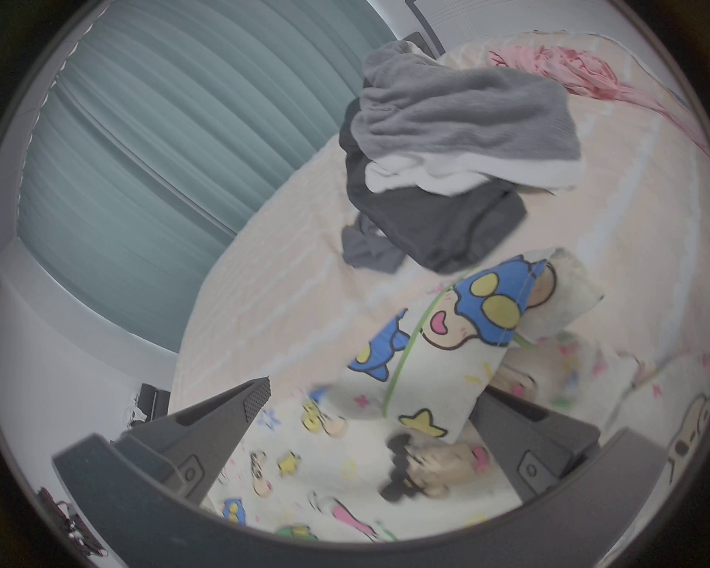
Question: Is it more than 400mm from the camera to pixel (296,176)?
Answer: Yep

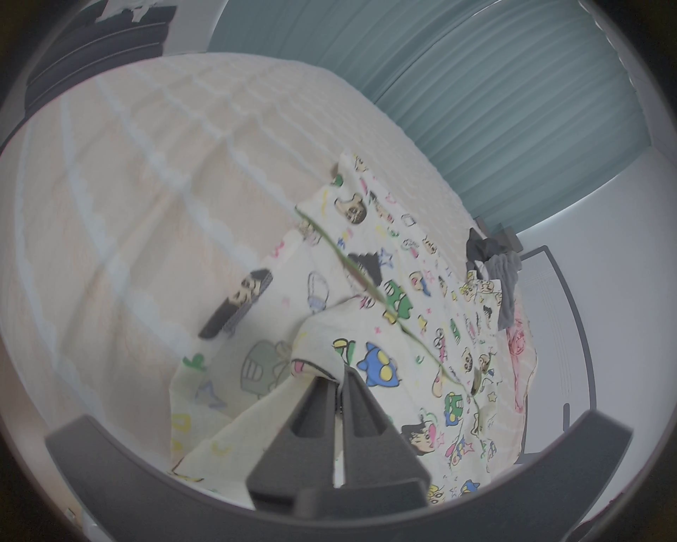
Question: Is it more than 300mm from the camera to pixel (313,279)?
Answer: Nope

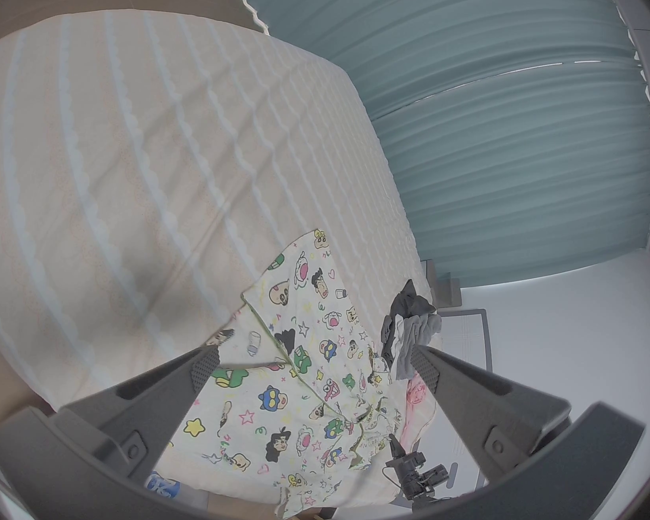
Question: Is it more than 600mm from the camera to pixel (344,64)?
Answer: Yep

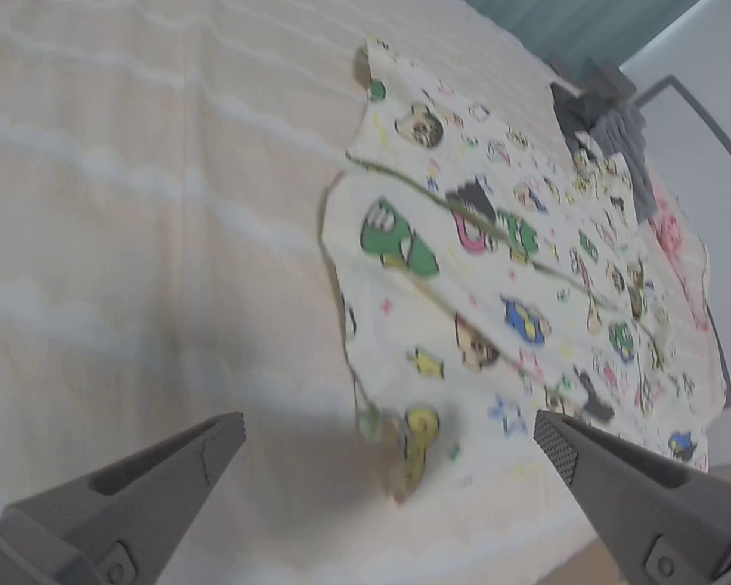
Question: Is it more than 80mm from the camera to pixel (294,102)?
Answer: Yep

